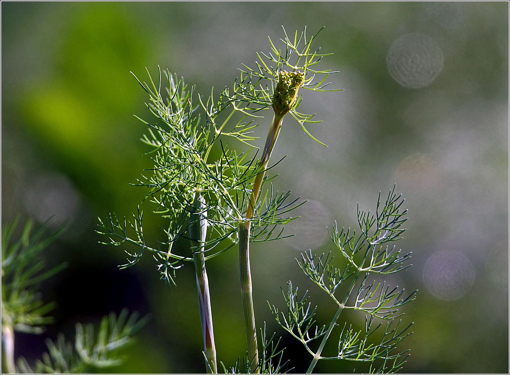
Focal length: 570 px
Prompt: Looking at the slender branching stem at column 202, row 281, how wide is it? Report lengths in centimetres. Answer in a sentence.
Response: Edge to edge, the slender branching stem at column 202, row 281 spans 0.4 cm.

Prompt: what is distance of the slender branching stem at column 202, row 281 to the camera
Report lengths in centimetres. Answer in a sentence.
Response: The slender branching stem at column 202, row 281 sits 19.0 cm from the camera.

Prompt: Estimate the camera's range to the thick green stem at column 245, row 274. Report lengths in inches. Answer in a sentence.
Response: The camera sees the thick green stem at column 245, row 274 at a depth of 7.2 in.

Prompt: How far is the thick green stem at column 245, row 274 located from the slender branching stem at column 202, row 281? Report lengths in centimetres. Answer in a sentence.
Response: The direct distance between the thick green stem at column 245, row 274 and the slender branching stem at column 202, row 281 works out to 1.6 cm.

